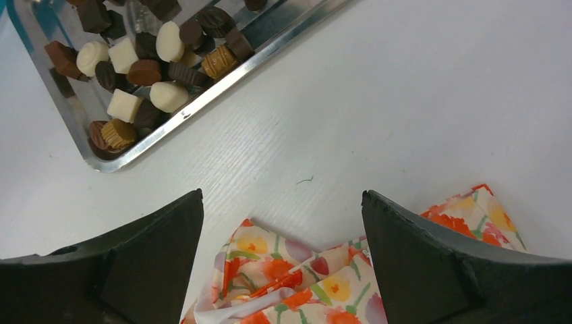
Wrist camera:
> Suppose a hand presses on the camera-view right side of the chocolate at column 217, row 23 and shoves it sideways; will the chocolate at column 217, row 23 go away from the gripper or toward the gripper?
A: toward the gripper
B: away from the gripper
B: away from the gripper
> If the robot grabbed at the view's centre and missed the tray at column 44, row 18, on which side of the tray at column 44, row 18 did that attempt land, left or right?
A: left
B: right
B: right
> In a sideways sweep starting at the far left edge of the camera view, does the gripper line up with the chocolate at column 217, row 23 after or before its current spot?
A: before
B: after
A: before
